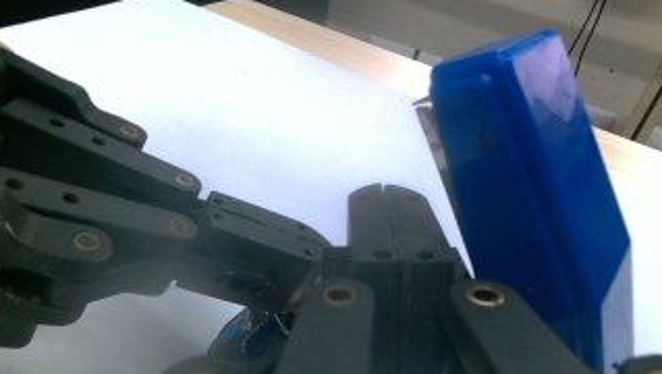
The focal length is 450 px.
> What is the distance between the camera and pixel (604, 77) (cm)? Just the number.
116.7
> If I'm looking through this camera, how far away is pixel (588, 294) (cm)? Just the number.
7.0
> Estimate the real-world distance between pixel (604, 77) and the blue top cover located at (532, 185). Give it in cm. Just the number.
132.8
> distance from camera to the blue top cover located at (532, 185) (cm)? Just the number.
7.0
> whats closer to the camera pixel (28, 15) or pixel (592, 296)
pixel (592, 296)
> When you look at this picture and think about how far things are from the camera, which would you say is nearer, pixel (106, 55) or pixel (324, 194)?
pixel (324, 194)
